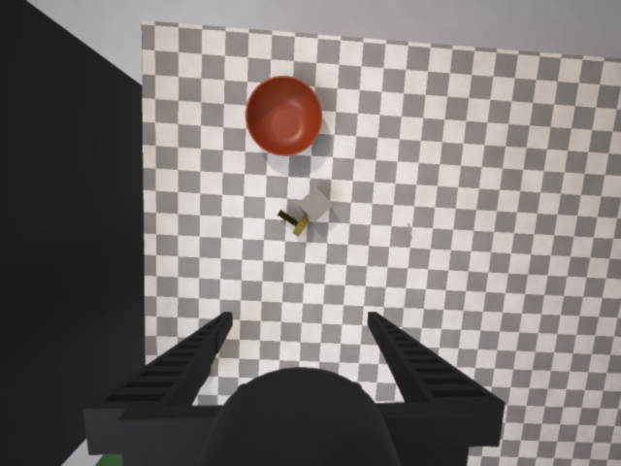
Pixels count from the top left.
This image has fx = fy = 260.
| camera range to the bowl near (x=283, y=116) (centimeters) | 48 |
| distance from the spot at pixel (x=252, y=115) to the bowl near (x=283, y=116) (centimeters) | 6 |
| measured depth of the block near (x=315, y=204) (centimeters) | 46 |
